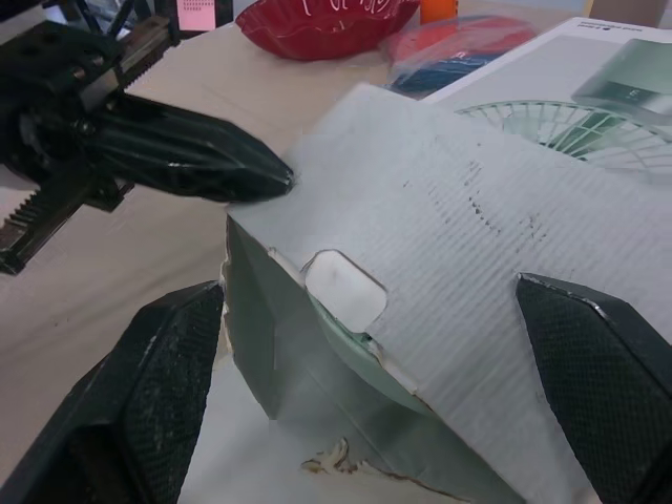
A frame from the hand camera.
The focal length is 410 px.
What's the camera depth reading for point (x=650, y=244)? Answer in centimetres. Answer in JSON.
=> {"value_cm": 10.8}
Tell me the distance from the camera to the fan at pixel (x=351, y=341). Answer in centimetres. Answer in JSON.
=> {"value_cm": 11.3}
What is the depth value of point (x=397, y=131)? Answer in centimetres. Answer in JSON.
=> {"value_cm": 15.1}
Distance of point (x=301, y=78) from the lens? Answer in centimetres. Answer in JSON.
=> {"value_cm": 47.2}
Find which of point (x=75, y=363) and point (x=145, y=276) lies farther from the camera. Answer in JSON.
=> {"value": "point (x=145, y=276)"}
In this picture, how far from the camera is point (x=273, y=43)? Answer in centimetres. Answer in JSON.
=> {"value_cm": 50.2}
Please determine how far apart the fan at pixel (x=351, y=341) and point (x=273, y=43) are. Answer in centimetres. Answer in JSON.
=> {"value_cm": 48.8}
